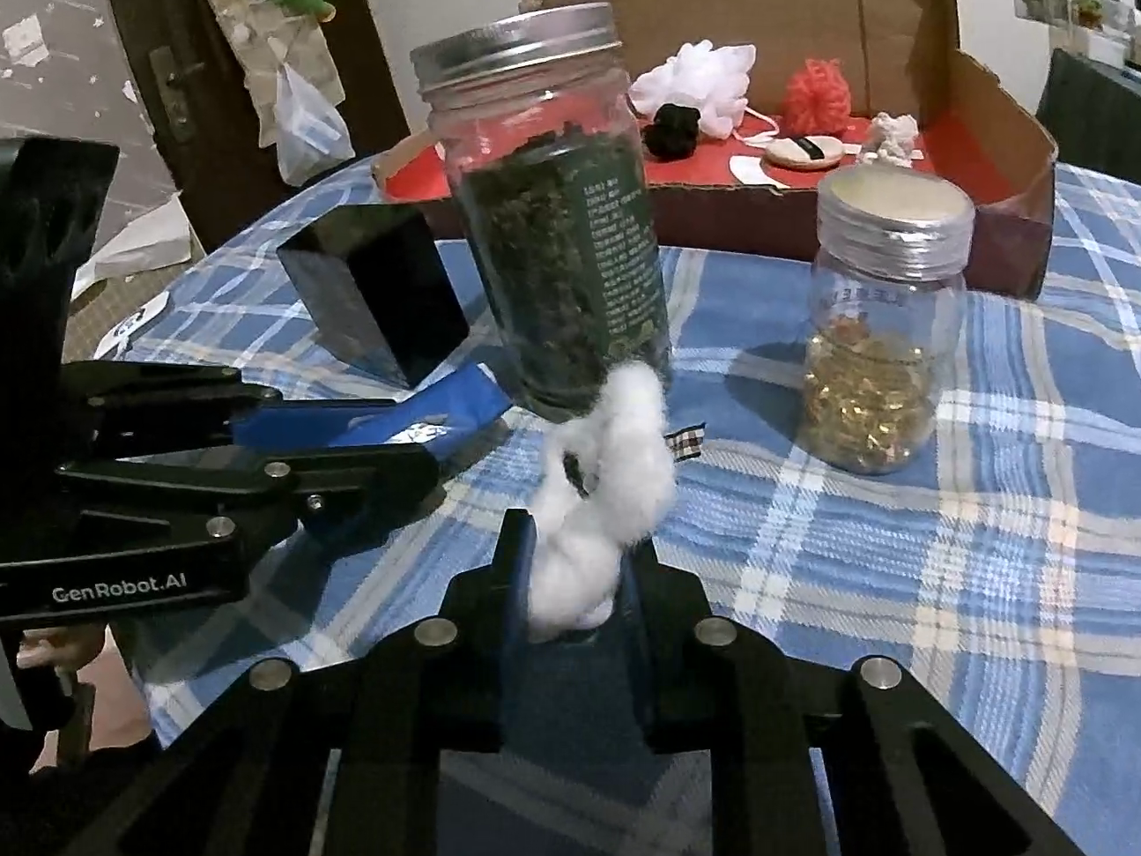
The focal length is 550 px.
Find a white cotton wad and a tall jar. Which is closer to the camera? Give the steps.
White cotton wad: pixel (610, 487), depth ≈ 11.3 cm
Tall jar: pixel (551, 214), depth ≈ 13.6 cm
Depths: 11.3 < 13.6
Closer to the camera: white cotton wad
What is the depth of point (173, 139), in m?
0.94
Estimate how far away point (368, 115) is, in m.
1.47
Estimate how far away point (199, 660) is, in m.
0.14
